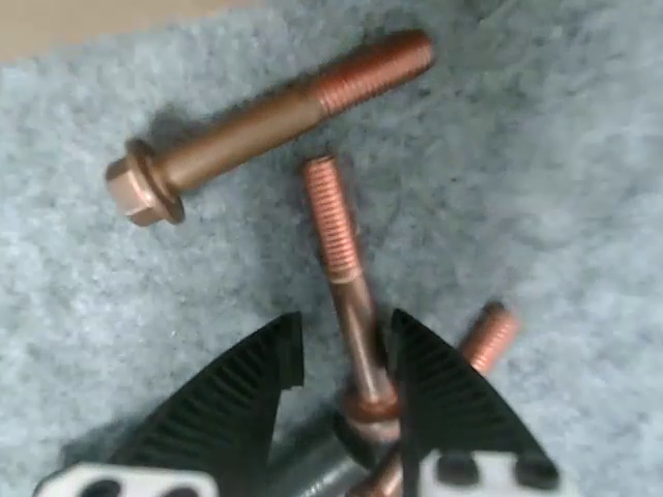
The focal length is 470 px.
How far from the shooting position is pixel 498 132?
11.5 centimetres

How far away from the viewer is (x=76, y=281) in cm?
12.0

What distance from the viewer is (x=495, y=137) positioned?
0.378 ft

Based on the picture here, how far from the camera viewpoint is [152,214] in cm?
10.3

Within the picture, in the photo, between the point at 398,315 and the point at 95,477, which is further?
the point at 398,315

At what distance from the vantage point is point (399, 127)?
4.46 inches

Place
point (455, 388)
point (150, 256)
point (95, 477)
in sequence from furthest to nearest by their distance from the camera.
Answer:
point (150, 256) → point (455, 388) → point (95, 477)

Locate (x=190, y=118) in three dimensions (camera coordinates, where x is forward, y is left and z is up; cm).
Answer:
(11.0, 3.2, 3.1)

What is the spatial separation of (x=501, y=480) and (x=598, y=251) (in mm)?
79

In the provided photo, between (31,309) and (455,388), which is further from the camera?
(31,309)

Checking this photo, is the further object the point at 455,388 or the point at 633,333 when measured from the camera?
the point at 633,333

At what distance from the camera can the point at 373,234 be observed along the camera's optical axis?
0.121 meters

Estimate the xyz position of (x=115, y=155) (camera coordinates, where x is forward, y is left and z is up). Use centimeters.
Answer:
(11.1, 5.0, 2.2)

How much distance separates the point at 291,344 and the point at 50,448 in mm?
82

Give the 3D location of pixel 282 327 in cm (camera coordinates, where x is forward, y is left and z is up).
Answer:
(11.9, 1.2, -2.0)

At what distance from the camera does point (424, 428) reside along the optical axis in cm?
8.8

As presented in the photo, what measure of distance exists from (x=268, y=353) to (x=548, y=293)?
0.256 ft

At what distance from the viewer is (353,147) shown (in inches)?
4.49

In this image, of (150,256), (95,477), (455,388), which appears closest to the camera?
(95,477)

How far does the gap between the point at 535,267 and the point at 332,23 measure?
0.266ft

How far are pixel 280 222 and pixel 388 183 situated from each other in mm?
29

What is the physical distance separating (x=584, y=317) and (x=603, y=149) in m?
0.047

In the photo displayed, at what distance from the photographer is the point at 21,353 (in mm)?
125
